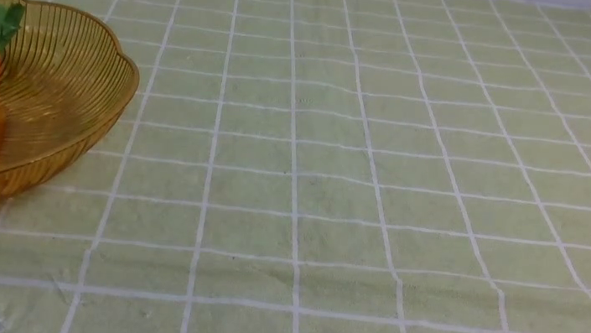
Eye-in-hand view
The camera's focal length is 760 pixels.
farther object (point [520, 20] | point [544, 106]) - point [520, 20]
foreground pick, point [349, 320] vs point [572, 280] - point [349, 320]
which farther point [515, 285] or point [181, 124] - point [181, 124]
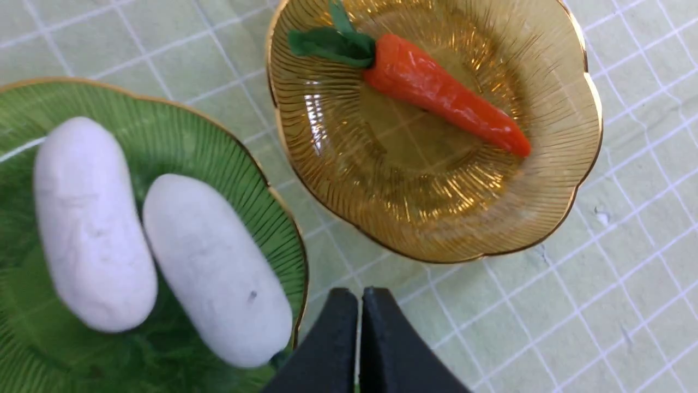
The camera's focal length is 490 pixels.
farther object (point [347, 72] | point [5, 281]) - point [347, 72]
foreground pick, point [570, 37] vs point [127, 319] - point [127, 319]
